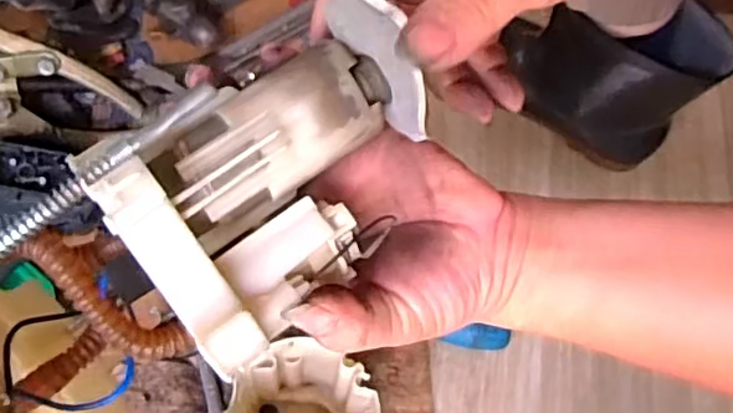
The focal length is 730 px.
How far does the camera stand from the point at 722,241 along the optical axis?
0.290 metres

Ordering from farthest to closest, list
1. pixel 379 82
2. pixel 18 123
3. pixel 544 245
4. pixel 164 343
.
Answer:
pixel 18 123 > pixel 544 245 > pixel 379 82 > pixel 164 343

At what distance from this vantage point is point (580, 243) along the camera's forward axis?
0.304m

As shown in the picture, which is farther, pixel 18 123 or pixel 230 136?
pixel 18 123

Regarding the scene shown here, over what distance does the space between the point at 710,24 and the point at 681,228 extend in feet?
1.183

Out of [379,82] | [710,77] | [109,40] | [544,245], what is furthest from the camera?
[109,40]

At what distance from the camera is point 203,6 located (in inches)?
28.27

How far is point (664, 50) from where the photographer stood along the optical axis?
1.987 ft

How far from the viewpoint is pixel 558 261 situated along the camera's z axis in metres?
0.303

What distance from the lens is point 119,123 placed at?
683 millimetres

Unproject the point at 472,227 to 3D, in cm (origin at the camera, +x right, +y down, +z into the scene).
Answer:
(4.4, 0.9, 30.5)

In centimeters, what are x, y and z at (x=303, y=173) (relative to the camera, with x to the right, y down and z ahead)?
(-2.4, -1.2, 27.1)

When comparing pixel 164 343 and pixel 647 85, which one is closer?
pixel 164 343

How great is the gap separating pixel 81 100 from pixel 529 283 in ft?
1.755

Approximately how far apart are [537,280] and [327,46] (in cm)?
12.7

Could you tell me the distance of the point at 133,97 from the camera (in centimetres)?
65.4

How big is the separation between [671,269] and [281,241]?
15.2cm

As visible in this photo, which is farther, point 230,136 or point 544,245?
point 544,245

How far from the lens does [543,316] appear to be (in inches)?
12.04

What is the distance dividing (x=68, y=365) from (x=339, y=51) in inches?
5.94

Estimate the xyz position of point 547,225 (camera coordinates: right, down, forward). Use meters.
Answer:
(0.075, 0.008, 0.310)

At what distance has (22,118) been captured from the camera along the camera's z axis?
2.157 ft

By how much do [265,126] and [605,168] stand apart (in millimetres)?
523
